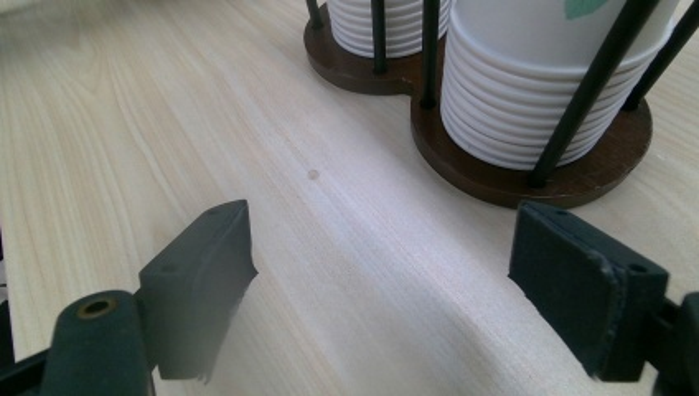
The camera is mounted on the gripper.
The distance between the lens and the spot at (523, 86) is 4.8 inches.
Relative to the camera, the spot at (48, 208) sits at a depth of 7.7 inches.
The picture puts the spot at (144, 195) at a depth of 7.6 inches.
From the viewpoint of this photo, the spot at (137, 251) is 6.8 inches away.
